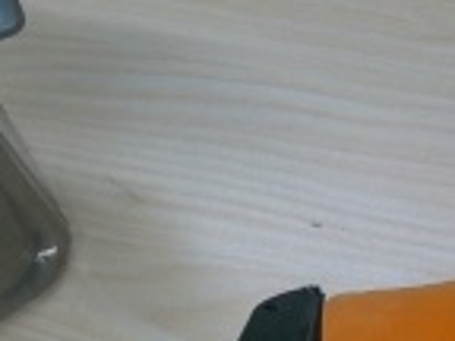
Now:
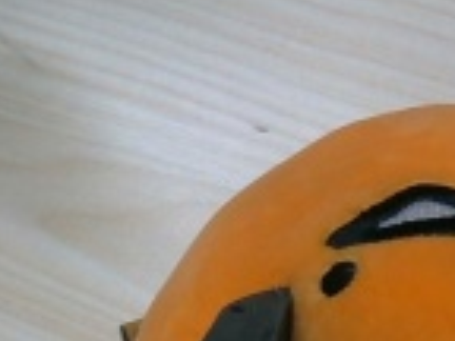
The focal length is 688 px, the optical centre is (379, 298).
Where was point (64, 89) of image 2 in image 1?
[161, 213]
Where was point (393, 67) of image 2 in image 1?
[418, 161]
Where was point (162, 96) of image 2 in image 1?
[236, 208]
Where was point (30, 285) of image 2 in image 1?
out of view
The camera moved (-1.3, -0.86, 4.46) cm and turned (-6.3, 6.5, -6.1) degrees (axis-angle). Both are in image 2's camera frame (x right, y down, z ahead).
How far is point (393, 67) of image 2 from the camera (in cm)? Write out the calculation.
Same point in image 1: (418, 161)
Lens distortion: small
Without the rotation = (418, 161) rotated by (6.3, -6.5, 6.1) degrees = (359, 81)
Shift in x = 359 - 393 = -34 px
Pixels from centre = 359 - 379 = -20 px
Depth = (focal length * move right - pixels from centre * move ahead) / shift = (688 * (-1.3) - (-20) * 4.46) / (-34) = (-894.4 - (-89.2)) / (-34) = -805.2 / (-34) = 23.7 cm
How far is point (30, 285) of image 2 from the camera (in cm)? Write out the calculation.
Same point in image 1: out of view, so can't triangulate
Depth by eye ~ 20.9 cm
